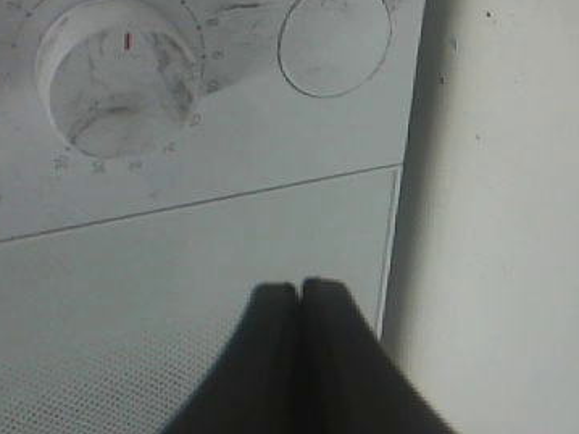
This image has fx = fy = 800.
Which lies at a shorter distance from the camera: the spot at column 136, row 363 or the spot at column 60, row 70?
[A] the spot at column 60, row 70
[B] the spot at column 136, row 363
A
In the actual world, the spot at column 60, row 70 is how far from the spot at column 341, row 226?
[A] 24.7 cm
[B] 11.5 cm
B
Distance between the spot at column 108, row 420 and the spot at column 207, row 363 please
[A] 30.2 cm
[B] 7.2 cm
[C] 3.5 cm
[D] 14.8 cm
C
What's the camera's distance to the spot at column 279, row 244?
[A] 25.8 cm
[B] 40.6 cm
A
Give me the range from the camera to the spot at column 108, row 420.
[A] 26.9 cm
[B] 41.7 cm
A
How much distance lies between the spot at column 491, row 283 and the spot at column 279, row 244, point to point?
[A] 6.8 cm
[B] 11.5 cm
A
